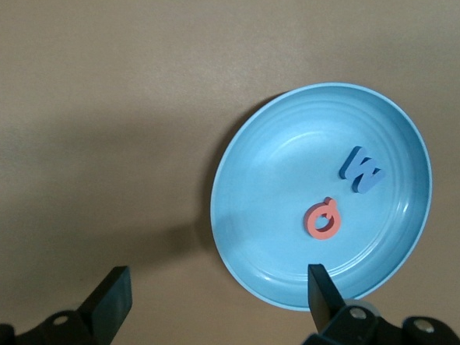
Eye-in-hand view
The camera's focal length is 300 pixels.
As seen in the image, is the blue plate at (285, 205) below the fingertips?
No.
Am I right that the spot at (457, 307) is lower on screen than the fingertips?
Yes.
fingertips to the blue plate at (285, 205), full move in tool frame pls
Right: 5.2cm, up: 0.6cm and forward: 10.5cm.
